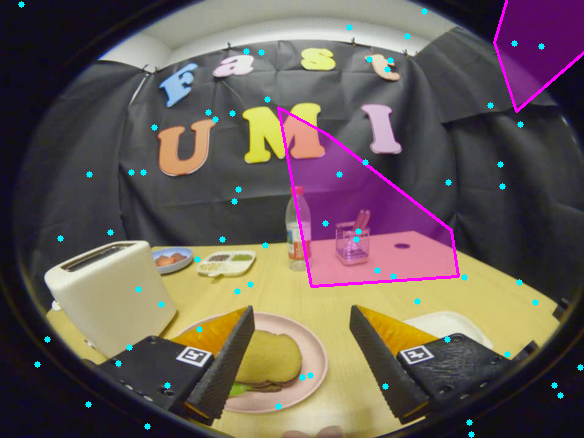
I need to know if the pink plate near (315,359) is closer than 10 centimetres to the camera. no
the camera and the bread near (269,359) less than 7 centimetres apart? no
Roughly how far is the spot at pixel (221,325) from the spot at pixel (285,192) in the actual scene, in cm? 78.4
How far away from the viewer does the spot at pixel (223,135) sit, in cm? 80.7
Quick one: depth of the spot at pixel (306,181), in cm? 85.7
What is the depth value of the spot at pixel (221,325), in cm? 10.6
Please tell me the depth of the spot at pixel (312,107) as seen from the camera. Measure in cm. 79.6
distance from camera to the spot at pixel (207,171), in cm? 82.4
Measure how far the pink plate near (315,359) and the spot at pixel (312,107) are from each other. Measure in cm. 102.6
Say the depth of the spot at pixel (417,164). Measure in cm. 81.9
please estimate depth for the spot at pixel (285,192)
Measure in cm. 86.0
